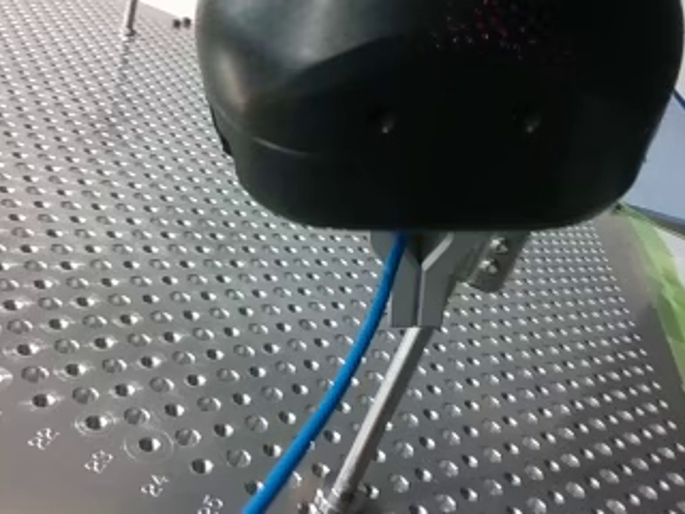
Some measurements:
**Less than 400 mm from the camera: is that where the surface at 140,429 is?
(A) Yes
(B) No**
(A)

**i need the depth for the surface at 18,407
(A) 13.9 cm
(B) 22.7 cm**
(B)

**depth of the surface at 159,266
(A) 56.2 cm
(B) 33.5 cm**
(B)

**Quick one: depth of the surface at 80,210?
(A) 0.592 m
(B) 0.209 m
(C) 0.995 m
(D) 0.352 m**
(D)

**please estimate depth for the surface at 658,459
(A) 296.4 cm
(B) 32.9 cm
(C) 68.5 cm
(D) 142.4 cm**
(B)

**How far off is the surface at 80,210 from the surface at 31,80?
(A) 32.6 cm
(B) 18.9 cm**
(B)

